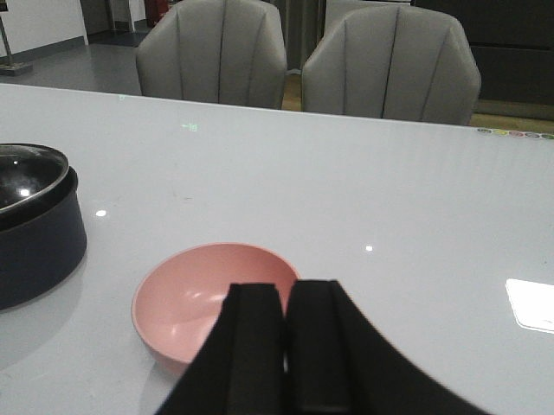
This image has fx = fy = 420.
Looking at this photo, what's the depth of the spot at (437, 38)? I need it in inches. Answer: 42.1
Which is at a greater distance from the camera, the spot at (198, 29) or the spot at (459, 28)? Answer: spot at (198, 29)
Do you think the spot at (351, 217) or the spot at (352, 311) is closer to the camera? Answer: spot at (352, 311)
The spot at (309, 123) or the spot at (25, 319): which one is farther away from the camera? Answer: spot at (309, 123)
